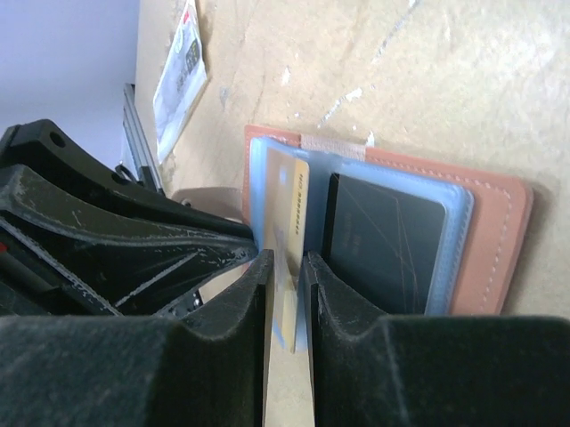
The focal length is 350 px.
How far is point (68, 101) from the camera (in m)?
0.555
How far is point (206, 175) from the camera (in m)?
0.292
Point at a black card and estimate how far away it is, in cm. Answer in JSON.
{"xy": [383, 230], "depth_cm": 11.7}
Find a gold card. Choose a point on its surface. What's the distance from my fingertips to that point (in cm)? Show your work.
Where the fingertips would meet: at (288, 255), depth: about 15.0 cm
Gold card: at (288, 173), depth: about 15.4 cm
Forward = object depth - fingertip depth = 15.4 - 15.0 = 0.4 cm
Right of the fingertips: about 0.0 cm
Down from the fingertips: about -3.6 cm
Distance = sqrt(forward^2 + right^2 + down^2) = sqrt(0.4^2 + 0.0^2 + (-3.6)^2) = 3.6 cm
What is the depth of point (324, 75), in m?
0.153
